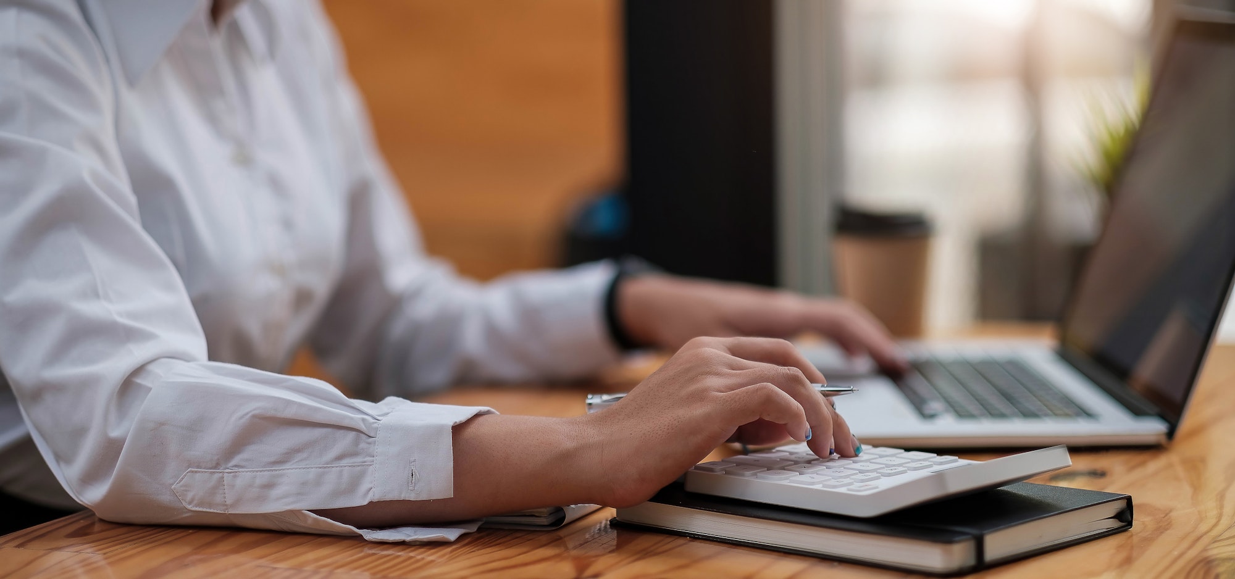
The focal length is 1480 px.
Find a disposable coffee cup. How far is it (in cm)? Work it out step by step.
Location: (884, 265)
Endpoints: (863, 211), (910, 337)
Span in the image = √((910 - 863)² + (337 - 211)²) = 134 px
Physical span ≈ 10.3 cm
Depth = focal length × physical span / span in the image = 1480 × 10.3 / 134 = 113.8 cm
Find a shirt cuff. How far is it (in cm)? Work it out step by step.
Location: (417, 449)
Endpoints: (389, 499), (442, 405)
Span in the image = √((442 - 389)² + (499 - 405)²) = 108 px
Physical span ≈ 5.0 cm
Depth = focal length × physical span / span in the image = 1480 × 5.0 / 108 = 68.5 cm
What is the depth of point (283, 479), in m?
0.684
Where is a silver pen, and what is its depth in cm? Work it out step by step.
Location: (614, 399)
Endpoints: (584, 401), (856, 389)
Span in the image = √((856 - 584)² + (401 - 389)²) = 272 px
Physical span ≈ 13.1 cm
Depth = focal length × physical span / span in the image = 1480 × 13.1 / 272 = 71.3 cm
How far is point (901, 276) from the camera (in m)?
1.139
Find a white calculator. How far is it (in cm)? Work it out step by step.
Location: (863, 476)
Endpoints: (685, 484), (1071, 462)
Span in the image = √((1071 - 685)² + (484 - 462)²) = 387 px
Physical span ≈ 16.8 cm
Depth = focal length × physical span / span in the image = 1480 × 16.8 / 387 = 64.2 cm
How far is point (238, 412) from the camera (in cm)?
68.7
